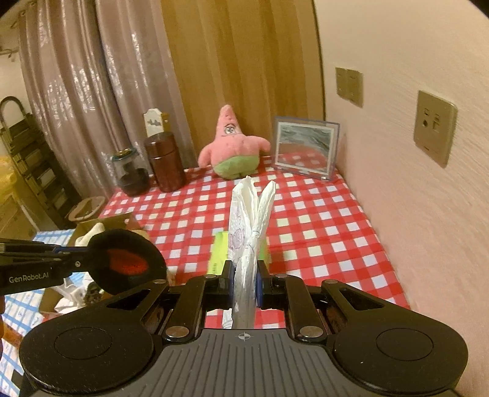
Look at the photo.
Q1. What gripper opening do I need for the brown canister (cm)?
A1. 10.3 centimeters

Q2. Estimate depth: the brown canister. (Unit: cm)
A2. 69.6 centimeters

